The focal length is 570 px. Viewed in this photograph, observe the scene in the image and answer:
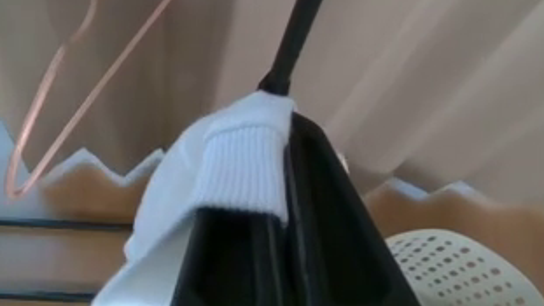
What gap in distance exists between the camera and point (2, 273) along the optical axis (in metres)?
1.18

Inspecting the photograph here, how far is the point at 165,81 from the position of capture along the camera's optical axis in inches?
40.77

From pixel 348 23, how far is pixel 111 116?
0.49 meters

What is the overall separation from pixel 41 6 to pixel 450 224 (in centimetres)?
108.4

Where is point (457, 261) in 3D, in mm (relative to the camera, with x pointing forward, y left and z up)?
(1162, -367, -217)

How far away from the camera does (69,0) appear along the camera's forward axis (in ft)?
2.50

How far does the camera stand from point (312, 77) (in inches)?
36.53

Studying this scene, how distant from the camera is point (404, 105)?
0.98 meters

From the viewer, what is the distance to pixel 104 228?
1265 millimetres

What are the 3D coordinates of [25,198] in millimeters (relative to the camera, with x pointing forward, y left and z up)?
(1252, 573, -105)

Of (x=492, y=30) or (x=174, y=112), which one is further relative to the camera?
(x=174, y=112)

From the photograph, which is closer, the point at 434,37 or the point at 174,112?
the point at 434,37

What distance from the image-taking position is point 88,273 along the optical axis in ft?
4.00

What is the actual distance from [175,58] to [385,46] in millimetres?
344

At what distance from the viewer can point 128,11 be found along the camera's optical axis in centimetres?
79.4

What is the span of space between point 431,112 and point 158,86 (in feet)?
1.63

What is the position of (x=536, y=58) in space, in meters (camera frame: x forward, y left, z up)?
(0.821, -0.369, 0.134)

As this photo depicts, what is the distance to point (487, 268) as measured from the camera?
1130 mm

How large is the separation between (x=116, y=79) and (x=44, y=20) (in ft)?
0.51

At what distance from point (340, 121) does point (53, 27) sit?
0.53 m

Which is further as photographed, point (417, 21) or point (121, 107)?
point (121, 107)
